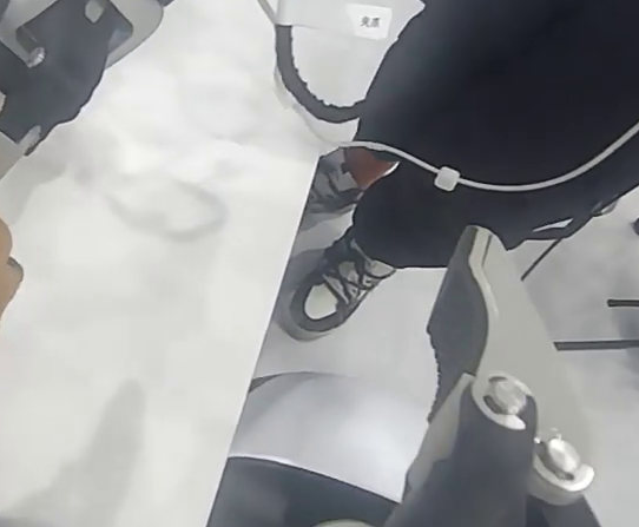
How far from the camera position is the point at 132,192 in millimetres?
284

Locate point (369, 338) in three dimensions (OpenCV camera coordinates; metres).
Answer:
(0.098, 0.153, 1.233)

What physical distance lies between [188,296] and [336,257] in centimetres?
83.7

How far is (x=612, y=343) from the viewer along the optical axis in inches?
65.16

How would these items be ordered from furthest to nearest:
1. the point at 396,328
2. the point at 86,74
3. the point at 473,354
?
the point at 396,328 > the point at 86,74 > the point at 473,354

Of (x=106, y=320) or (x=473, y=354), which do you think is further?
(x=106, y=320)

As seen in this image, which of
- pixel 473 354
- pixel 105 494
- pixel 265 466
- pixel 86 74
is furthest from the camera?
pixel 265 466

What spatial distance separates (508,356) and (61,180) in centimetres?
23.1

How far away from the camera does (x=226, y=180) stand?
0.322 meters

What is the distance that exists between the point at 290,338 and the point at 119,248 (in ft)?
2.842

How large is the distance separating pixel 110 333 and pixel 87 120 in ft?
0.377

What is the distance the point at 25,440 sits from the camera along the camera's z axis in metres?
0.222

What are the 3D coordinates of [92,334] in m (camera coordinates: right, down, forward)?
(-0.104, 0.034, 0.251)

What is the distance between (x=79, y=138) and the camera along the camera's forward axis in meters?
0.274

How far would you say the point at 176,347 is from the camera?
0.901 feet

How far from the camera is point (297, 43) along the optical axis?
0.393m

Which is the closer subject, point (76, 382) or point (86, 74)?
point (86, 74)

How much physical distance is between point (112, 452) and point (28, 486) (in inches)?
1.48

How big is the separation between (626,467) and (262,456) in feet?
4.298

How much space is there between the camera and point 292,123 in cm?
36.6

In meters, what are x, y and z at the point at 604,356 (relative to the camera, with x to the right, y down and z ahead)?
(0.747, 0.243, 1.718)

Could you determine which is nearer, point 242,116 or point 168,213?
point 168,213

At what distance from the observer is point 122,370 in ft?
0.837
